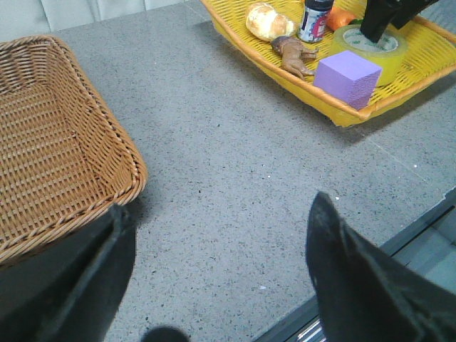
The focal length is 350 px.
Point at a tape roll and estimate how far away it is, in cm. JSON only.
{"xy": [387, 53], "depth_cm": 50.3}
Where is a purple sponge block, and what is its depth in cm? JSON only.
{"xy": [347, 76], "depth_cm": 43.5}
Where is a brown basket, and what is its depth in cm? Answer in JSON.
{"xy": [70, 162], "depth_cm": 40.3}
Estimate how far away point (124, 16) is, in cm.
70.4
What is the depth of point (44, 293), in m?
0.066
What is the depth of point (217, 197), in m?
0.391
